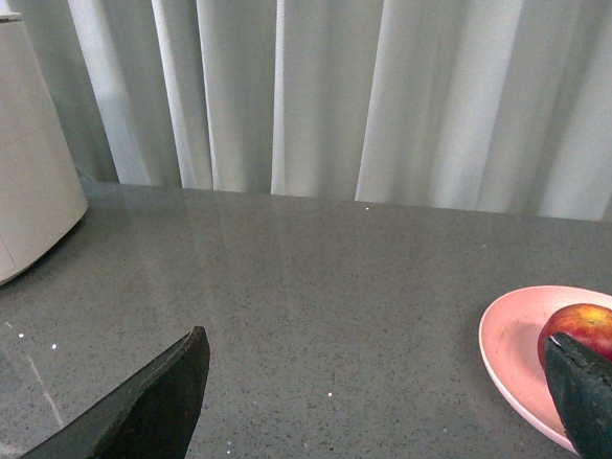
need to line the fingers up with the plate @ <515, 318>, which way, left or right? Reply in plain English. To reach the plate @ <515, 318>, the hand has to go right.
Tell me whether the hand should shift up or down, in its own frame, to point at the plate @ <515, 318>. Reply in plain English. For pointing at the plate @ <515, 318>, the required vertical shift in the gripper's own frame is down.
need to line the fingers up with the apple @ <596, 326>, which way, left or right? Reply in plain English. To reach the apple @ <596, 326>, the hand has to go right.
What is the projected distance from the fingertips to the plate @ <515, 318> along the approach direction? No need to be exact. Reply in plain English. The axial distance from the jaws to the plate @ <515, 318> is 29 centimeters.
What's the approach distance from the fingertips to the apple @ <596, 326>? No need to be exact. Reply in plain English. Along the tool axis, the apple @ <596, 326> sits beyond the tool tip by 20 centimeters.
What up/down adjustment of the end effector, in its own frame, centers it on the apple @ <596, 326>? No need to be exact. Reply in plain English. The TCP, moving up or down in the tool frame to center on the apple @ <596, 326>, needs to go 16 centimeters down.
